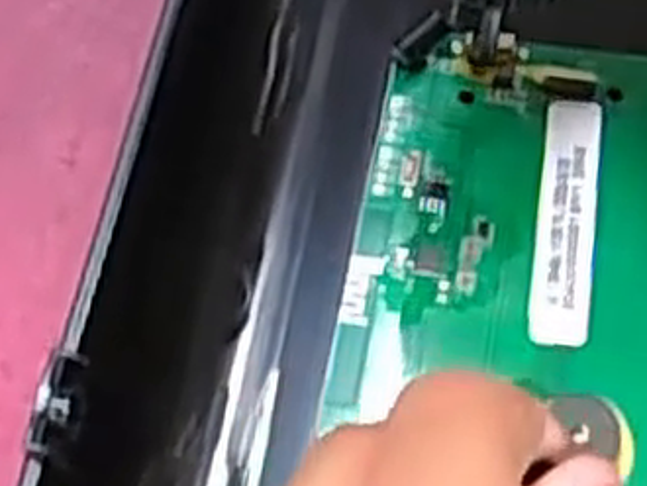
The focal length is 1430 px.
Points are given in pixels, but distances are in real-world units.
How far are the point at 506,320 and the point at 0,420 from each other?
93 millimetres

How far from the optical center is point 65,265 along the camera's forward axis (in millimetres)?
277

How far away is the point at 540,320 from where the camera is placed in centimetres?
25.3

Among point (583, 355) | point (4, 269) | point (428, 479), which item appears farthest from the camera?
point (4, 269)

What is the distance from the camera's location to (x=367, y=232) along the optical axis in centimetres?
26.5

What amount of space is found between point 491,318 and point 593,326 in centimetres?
1.8

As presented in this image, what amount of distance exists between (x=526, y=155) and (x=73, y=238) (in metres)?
0.088

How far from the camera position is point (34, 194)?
0.285m

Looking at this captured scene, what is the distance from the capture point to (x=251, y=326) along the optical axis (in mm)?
266

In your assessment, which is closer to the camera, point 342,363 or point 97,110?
point 342,363

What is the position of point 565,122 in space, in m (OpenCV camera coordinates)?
(0.046, -0.023, 0.269)

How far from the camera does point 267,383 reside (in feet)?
0.854

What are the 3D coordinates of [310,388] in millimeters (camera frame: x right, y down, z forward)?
(-2, 26, 259)

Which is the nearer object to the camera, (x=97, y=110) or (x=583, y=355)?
(x=583, y=355)

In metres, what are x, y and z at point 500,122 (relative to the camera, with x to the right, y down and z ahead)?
(0.034, -0.023, 0.270)

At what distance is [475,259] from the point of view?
25.9 cm

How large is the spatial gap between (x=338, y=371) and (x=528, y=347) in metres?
0.034

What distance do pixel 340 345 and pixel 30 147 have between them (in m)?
0.078

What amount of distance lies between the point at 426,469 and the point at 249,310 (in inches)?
3.91

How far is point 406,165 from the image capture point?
0.269 m

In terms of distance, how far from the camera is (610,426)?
239mm

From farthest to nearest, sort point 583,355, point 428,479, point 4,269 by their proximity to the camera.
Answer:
1. point 4,269
2. point 583,355
3. point 428,479

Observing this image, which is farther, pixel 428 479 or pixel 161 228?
pixel 161 228
